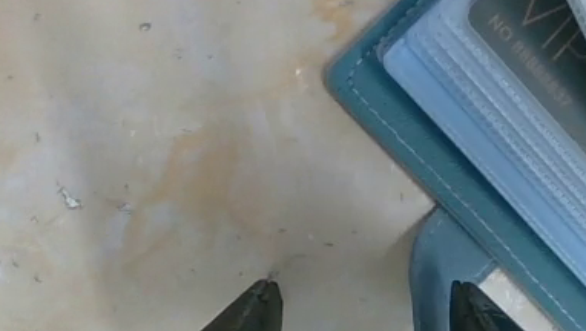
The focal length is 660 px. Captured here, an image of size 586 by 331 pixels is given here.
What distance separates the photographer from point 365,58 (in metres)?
0.15

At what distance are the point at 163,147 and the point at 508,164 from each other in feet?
0.24

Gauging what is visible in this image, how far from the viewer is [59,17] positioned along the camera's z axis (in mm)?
144

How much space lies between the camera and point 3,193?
0.481ft

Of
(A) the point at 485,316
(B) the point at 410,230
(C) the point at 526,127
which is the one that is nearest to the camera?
(A) the point at 485,316

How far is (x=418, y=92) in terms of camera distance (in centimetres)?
13.6

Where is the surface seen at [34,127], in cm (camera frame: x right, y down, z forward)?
(-5.4, -0.8, 14.6)

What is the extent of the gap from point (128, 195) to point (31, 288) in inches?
1.16

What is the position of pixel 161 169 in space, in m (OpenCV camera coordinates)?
(-0.028, 0.001, 0.148)

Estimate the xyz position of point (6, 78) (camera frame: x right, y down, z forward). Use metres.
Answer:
(-0.058, -0.018, 0.144)

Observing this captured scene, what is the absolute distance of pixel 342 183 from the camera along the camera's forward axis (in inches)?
5.98

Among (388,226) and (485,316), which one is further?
(388,226)

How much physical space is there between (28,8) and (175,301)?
69mm

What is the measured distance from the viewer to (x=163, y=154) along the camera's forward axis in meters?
0.15

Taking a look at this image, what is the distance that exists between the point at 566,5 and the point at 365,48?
4.3 cm

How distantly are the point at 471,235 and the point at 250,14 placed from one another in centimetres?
7.1

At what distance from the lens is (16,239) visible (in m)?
0.15

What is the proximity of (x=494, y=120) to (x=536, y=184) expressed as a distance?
1.7 cm

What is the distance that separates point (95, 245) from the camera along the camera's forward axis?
0.15 meters

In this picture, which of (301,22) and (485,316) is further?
(301,22)

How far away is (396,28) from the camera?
0.466ft

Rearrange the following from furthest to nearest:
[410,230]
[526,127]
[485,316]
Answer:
[410,230] > [526,127] > [485,316]
